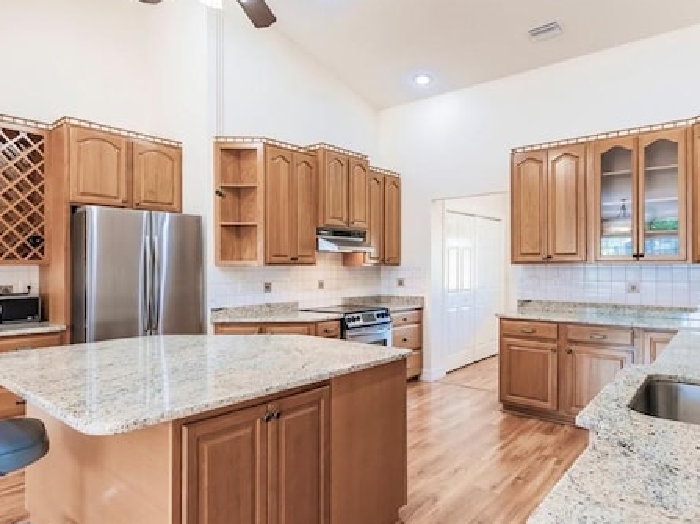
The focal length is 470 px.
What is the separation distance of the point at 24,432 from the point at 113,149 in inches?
104

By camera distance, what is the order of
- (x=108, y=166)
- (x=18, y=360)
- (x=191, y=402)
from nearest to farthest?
(x=191, y=402) < (x=18, y=360) < (x=108, y=166)

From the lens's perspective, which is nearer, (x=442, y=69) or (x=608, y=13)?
(x=608, y=13)

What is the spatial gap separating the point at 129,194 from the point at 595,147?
3.93 meters

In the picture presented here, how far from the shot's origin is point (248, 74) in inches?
174

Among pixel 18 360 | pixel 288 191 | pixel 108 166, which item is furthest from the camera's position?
pixel 288 191

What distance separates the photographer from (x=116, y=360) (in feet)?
6.71

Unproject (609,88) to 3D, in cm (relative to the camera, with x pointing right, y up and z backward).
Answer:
(233, 157, -433)

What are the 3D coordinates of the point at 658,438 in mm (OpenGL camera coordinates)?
(729, -421, -1143)

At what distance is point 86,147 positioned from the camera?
11.7ft

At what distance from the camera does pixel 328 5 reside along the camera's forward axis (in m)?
4.15

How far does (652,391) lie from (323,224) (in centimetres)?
330

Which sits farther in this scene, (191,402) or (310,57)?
(310,57)

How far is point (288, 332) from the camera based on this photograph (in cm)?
412

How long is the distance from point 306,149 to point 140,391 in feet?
11.4

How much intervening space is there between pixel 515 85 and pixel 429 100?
0.99 metres

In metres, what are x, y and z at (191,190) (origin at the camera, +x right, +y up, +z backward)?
(-1.46, 0.66, -4.21)

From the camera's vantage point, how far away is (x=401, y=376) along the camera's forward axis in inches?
92.5

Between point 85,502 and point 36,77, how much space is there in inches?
142

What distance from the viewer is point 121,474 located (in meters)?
1.56

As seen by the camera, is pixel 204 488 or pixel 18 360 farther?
pixel 18 360

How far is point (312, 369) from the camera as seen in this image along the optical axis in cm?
189

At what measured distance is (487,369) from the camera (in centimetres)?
600
